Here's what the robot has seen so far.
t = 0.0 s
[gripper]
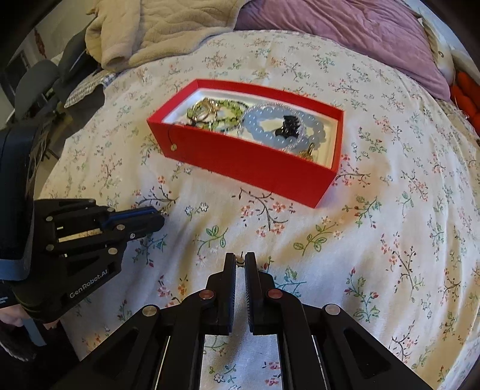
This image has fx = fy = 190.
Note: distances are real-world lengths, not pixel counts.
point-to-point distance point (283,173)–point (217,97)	13.1 cm
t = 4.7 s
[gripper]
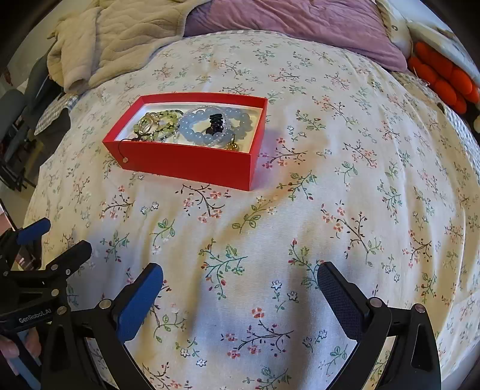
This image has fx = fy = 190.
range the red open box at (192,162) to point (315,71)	32.7 cm
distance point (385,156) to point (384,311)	24.4 cm
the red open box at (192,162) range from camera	16.8 cm
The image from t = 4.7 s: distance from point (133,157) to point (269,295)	20.5 cm
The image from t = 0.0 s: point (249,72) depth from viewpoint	27.0 cm
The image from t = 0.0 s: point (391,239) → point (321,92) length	24.4 cm
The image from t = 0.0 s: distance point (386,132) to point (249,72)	25.6 cm
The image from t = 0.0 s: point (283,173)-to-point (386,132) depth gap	5.4 cm
